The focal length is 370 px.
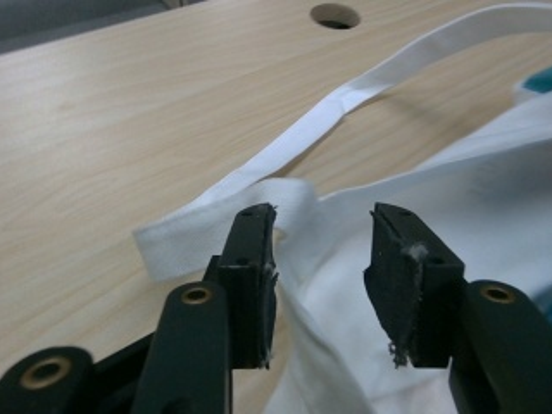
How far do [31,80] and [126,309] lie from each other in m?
0.199

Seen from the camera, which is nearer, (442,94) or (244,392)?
(244,392)

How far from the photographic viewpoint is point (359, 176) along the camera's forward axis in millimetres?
242

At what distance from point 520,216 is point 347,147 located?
0.114 m

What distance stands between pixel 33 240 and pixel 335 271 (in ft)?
0.518

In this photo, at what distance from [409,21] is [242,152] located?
0.252 metres

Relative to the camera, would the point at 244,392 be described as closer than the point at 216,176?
Yes

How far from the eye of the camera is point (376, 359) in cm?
15.6

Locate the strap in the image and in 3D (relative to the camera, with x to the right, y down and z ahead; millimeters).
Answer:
(307, 131), at (22, -52, 258)

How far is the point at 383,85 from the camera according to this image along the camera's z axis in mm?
288

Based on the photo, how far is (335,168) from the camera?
244 millimetres

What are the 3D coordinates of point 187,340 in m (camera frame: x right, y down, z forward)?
(-0.014, 0.021, 0.058)

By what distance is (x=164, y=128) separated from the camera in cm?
25.7

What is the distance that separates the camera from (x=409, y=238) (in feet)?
0.267

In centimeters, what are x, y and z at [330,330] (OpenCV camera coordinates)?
(2.4, 5.3, 16.0)

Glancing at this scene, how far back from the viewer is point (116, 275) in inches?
7.57

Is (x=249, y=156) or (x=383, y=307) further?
(x=249, y=156)

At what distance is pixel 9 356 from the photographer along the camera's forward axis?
16.7 centimetres
